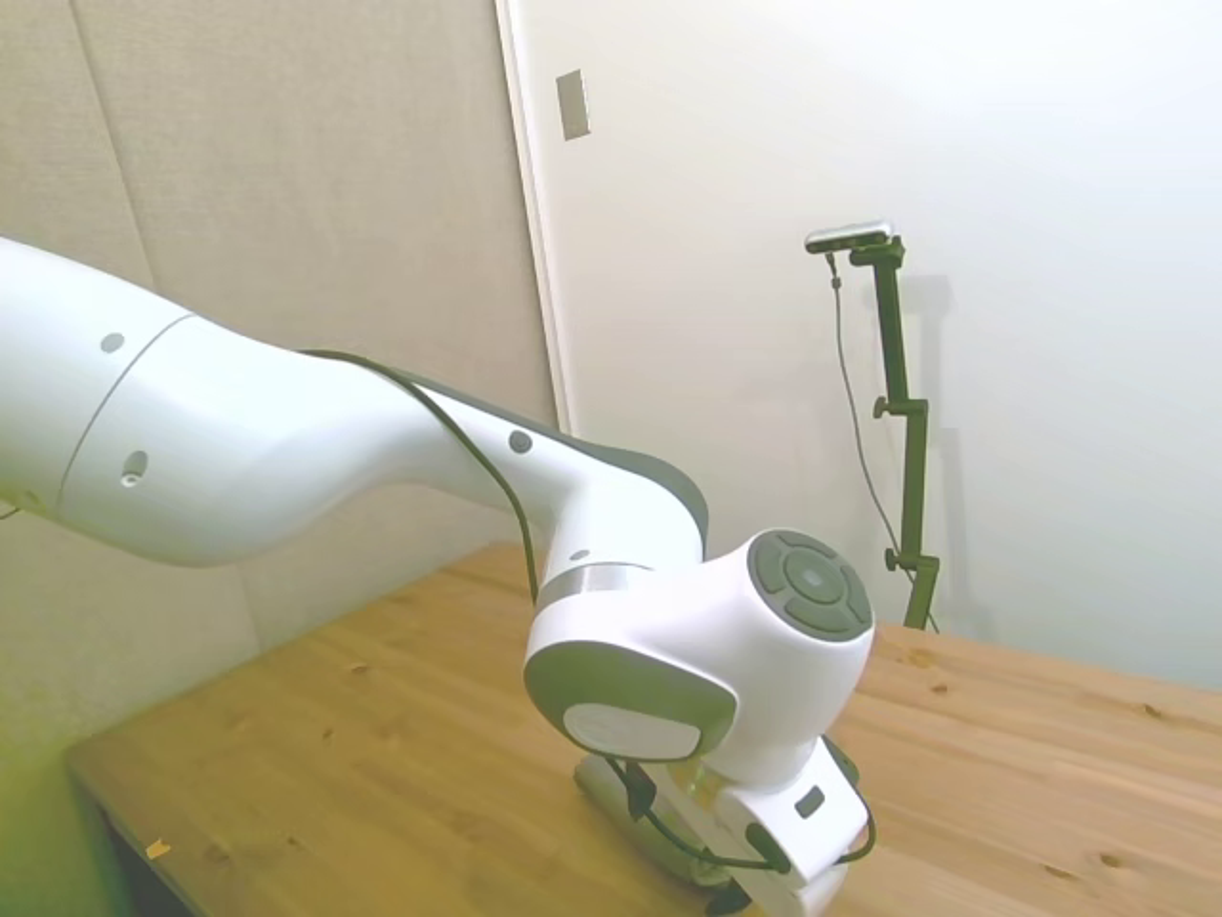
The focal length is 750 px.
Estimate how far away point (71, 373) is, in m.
0.291
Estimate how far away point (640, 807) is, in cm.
58.3
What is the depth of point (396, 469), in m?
0.413
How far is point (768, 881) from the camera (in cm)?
46.4
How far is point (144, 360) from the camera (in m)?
0.299
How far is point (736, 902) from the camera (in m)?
0.518
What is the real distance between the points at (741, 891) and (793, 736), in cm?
19.3
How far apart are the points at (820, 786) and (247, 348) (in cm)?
38.9
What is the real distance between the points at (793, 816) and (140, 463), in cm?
37.6
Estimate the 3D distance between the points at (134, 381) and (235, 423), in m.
0.039
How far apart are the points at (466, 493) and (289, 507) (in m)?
0.130
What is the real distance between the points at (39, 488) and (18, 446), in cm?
2.0
